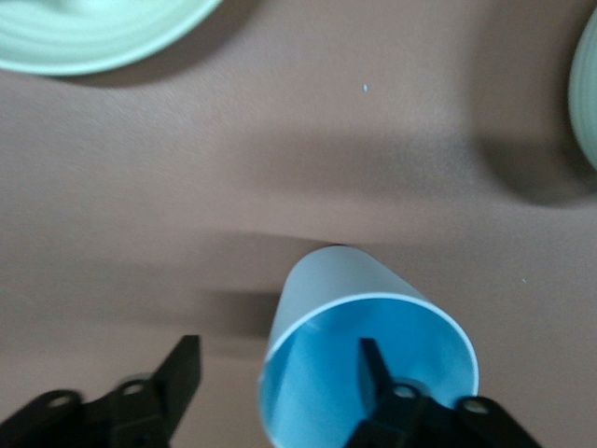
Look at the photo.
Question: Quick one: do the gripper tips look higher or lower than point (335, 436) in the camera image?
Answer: higher

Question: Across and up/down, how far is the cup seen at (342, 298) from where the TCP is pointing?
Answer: right: 2.3 centimeters; up: 4.4 centimeters

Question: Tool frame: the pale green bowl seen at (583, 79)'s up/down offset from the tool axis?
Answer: up: 12.5 centimeters

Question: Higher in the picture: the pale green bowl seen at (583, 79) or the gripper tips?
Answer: the pale green bowl seen at (583, 79)

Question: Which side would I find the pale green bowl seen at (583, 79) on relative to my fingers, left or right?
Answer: right

